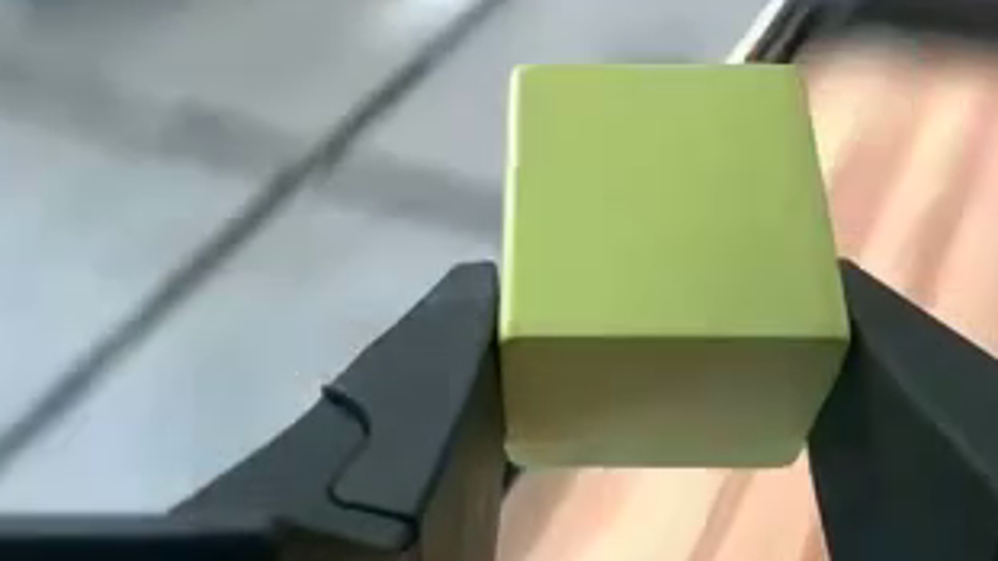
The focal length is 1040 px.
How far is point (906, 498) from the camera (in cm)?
7.6
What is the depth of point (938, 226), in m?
0.557
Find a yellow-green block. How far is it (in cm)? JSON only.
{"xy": [672, 238], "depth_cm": 9.3}
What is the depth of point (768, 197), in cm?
9.6
